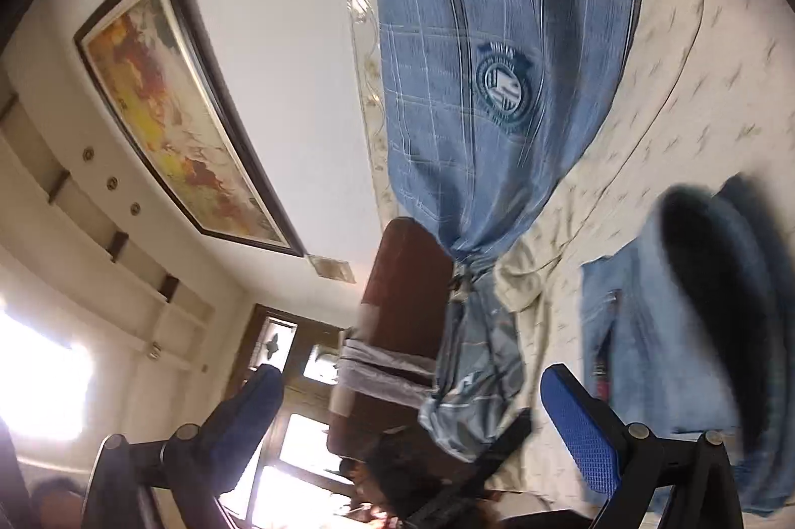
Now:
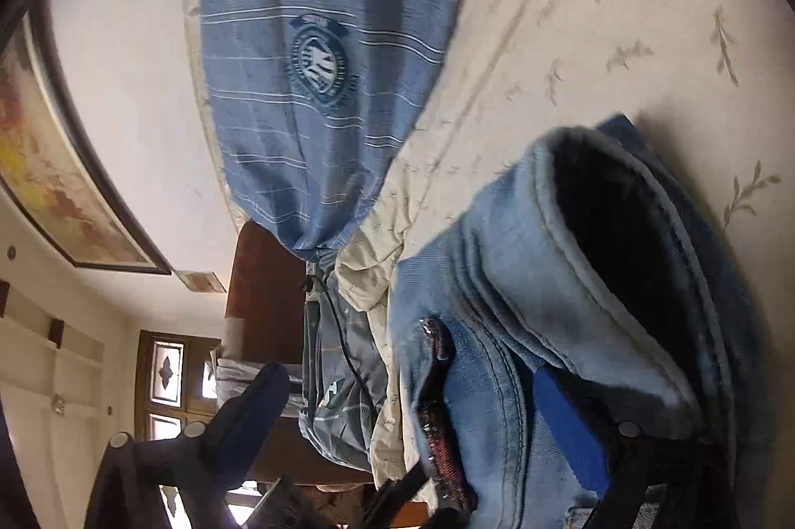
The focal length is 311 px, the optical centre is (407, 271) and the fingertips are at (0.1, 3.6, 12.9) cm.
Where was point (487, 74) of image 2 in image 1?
[652, 125]
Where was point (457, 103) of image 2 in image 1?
[627, 142]
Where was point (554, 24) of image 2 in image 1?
[704, 96]
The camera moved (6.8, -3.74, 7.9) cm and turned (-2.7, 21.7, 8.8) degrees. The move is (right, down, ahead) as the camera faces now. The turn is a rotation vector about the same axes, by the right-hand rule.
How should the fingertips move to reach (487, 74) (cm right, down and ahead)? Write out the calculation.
In image 1: (652, 125)
Lens distortion: too large to triangulate
Depth by eye ≈ 21.1 cm
Right of the camera ≈ 6.5 cm
Down from the camera ≈ -16.2 cm
From the fingertips = (right, down, depth) - fingertips = (6.5, -16.2, 21.1) - (0.1, 3.6, 12.9) = (6.4, -19.8, 8.2) cm
Between the fingers? no
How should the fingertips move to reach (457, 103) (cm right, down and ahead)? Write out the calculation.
In image 1: (627, 142)
Lens distortion: too large to triangulate
Depth by eye ≈ 26.7 cm
Right of the camera ≈ 4.8 cm
Down from the camera ≈ -16.4 cm
From the fingertips = (right, down, depth) - fingertips = (4.8, -16.4, 26.7) - (0.1, 3.6, 12.9) = (4.7, -20.0, 13.8) cm
Between the fingers? no
